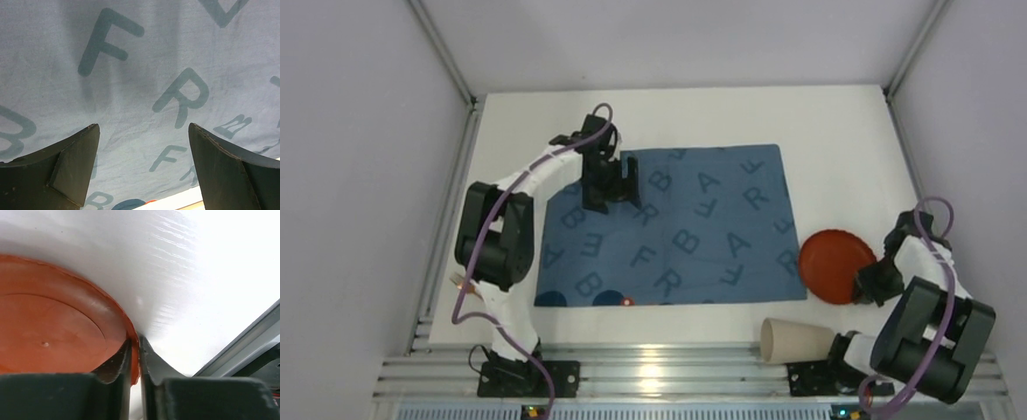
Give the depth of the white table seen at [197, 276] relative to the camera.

10.5 cm

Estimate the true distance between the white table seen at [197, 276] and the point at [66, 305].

8.5 cm

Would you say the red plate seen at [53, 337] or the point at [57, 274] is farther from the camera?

the red plate seen at [53, 337]

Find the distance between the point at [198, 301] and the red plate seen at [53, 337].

10.8 cm

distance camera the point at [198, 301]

11.8 cm

